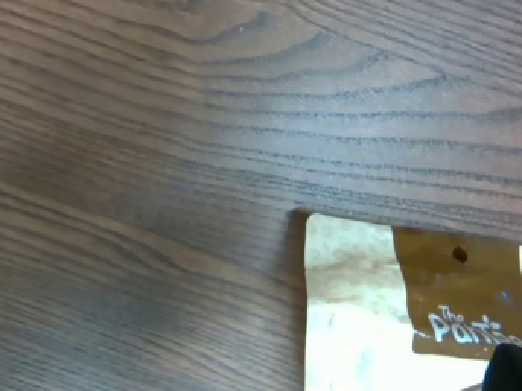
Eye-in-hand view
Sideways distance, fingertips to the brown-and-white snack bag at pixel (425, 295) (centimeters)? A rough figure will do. right by 11
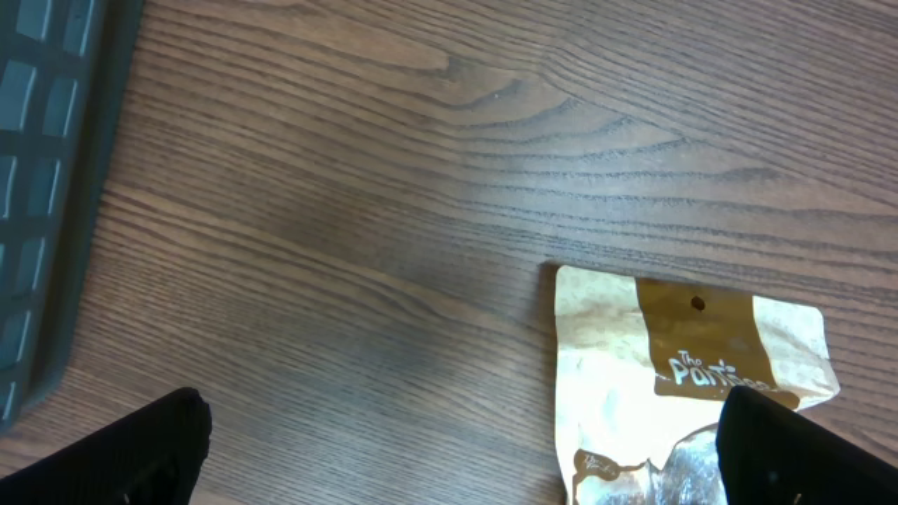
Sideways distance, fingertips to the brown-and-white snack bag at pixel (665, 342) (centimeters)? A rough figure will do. right by 11
